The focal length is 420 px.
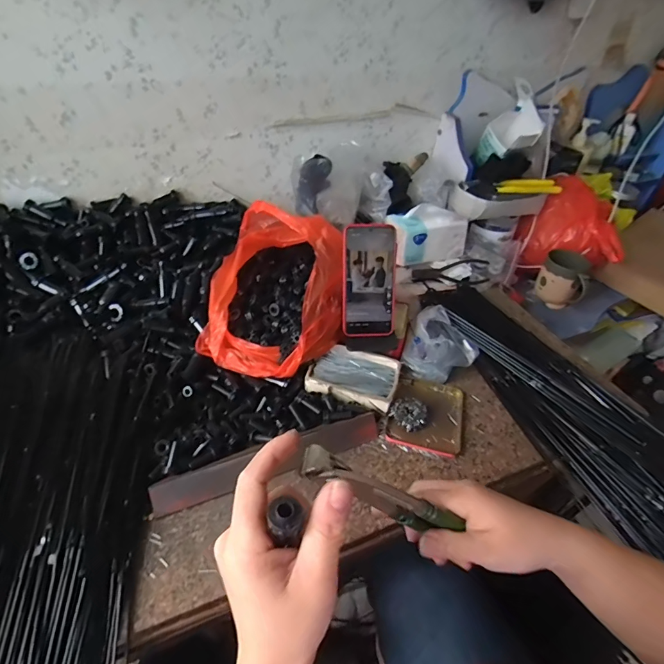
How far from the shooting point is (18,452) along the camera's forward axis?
17.59 inches

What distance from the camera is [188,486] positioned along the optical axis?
0.485m

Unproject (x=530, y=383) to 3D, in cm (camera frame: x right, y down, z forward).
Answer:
(28.9, 7.5, 60.5)

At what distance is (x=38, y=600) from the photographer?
0.379 meters

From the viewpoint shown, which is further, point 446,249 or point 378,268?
point 446,249

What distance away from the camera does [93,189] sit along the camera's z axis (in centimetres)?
73.3

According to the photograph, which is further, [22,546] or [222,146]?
[222,146]

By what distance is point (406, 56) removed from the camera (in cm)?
80.3

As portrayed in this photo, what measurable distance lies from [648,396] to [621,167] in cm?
64.2

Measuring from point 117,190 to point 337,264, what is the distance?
1.445 feet

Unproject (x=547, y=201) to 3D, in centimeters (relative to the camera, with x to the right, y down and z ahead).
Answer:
(46.6, -28.3, 89.5)

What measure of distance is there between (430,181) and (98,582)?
0.813m

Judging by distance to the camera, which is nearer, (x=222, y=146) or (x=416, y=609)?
(x=416, y=609)

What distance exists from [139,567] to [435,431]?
38.8cm

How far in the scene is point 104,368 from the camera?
21.75 inches

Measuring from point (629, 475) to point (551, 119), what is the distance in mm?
711

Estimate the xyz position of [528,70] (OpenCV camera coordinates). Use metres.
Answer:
(0.420, -0.561, 0.887)

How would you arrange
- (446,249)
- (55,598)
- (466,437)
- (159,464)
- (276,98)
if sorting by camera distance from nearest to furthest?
(55,598)
(159,464)
(466,437)
(276,98)
(446,249)

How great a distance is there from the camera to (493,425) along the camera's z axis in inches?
23.32

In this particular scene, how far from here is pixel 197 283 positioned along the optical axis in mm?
648

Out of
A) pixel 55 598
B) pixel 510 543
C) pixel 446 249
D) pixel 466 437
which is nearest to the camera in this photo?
pixel 510 543

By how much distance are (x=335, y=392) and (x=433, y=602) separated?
0.324 m

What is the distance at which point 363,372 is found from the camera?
0.625 metres
